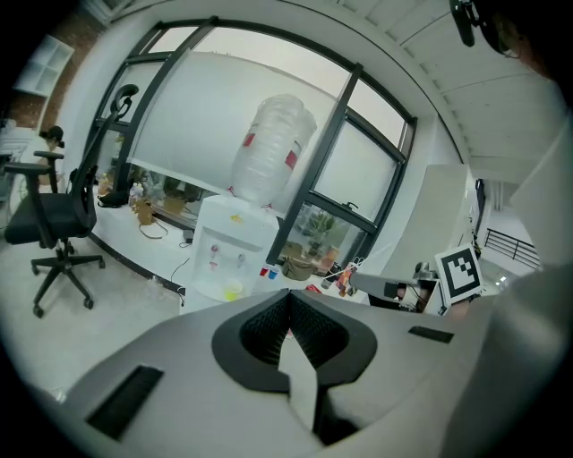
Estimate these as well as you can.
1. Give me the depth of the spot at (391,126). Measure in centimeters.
107.2 cm.
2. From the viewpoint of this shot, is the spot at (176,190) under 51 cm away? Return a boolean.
False
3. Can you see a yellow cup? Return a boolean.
True
